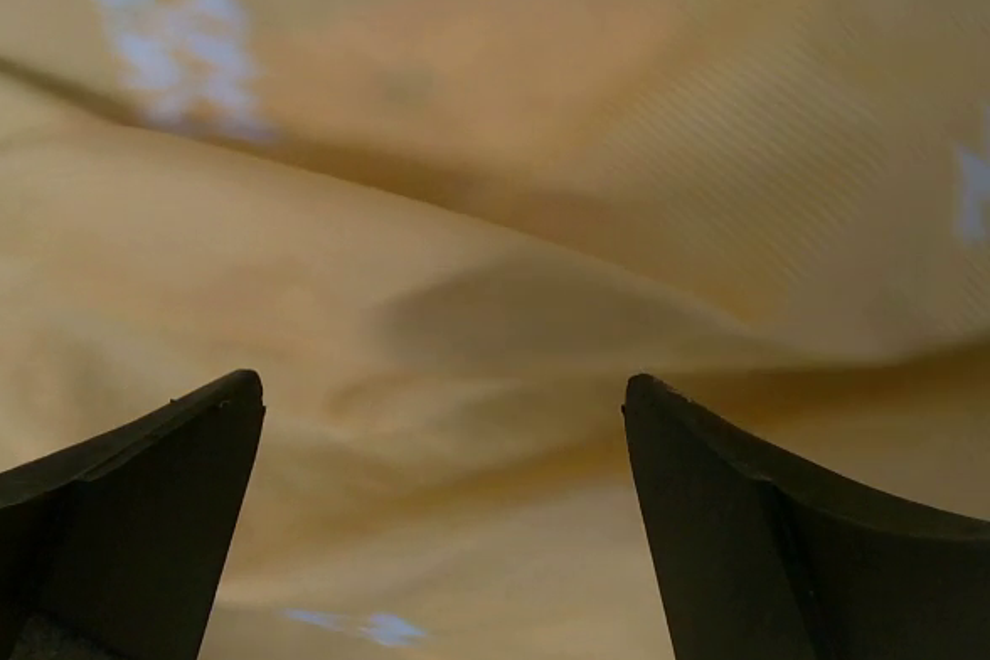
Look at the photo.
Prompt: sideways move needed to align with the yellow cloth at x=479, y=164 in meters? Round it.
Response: right: 0.01 m

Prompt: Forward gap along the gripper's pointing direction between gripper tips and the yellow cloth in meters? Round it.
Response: 0.09 m

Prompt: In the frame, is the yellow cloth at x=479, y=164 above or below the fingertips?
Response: above

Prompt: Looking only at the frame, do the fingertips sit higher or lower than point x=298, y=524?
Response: higher

